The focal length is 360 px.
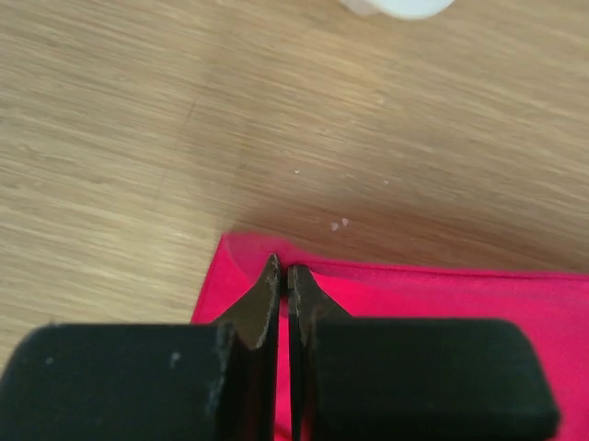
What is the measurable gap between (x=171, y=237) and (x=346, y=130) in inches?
7.14

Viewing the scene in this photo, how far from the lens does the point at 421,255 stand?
336 millimetres

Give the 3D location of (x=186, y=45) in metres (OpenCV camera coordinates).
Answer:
(-0.092, -0.149, 0.302)

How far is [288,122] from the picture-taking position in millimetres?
315

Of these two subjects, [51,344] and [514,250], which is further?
[514,250]

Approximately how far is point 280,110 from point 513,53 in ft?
0.71

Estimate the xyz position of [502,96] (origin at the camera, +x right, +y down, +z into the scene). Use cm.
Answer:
(18.9, -11.4, 32.5)

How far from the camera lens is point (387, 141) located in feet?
1.06

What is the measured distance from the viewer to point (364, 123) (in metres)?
0.32

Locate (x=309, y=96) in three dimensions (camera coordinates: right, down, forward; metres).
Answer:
(0.012, -0.110, 0.314)

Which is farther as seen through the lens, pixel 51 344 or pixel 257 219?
pixel 257 219

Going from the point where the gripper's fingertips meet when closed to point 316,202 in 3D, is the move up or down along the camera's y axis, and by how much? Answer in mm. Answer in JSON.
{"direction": "up", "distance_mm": 36}

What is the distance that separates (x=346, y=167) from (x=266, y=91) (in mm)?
96

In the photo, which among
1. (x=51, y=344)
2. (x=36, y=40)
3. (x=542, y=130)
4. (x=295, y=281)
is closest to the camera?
(x=51, y=344)

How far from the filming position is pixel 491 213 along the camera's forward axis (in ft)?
1.10

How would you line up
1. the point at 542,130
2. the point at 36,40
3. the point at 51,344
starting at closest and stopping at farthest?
1. the point at 51,344
2. the point at 36,40
3. the point at 542,130

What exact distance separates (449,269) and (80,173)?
340 mm

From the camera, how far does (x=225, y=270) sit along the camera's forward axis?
31.9cm

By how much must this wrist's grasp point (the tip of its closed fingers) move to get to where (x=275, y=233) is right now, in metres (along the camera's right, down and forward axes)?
(-0.014, -0.008, 0.175)

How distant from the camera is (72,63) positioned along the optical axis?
0.975 feet

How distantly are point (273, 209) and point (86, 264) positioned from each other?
17.2cm

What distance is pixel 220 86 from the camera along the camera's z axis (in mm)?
308

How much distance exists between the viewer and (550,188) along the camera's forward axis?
0.34 m

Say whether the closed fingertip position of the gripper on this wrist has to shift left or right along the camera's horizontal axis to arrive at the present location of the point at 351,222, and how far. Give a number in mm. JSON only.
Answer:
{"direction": "right", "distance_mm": 54}

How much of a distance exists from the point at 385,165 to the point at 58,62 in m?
0.29

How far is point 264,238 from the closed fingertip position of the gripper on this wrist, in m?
0.18

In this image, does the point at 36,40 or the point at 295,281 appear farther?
the point at 36,40
